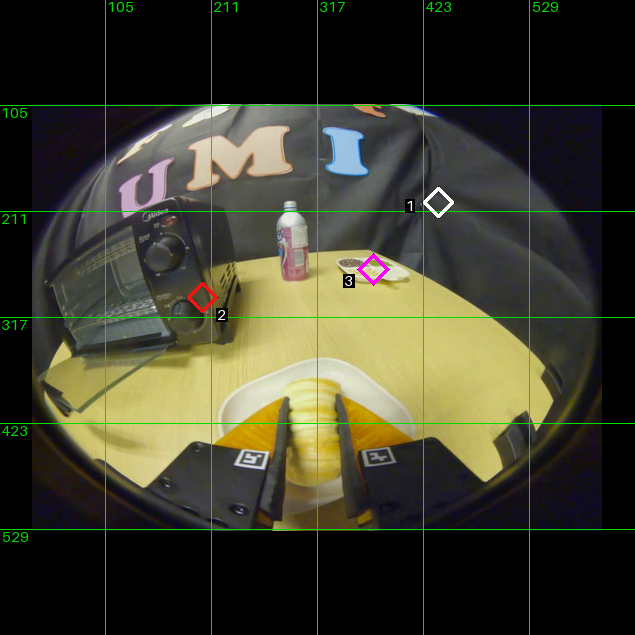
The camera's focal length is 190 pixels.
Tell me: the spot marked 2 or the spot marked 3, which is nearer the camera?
the spot marked 2
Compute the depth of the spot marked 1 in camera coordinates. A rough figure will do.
21 inches
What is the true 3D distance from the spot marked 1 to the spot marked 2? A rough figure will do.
35 inches
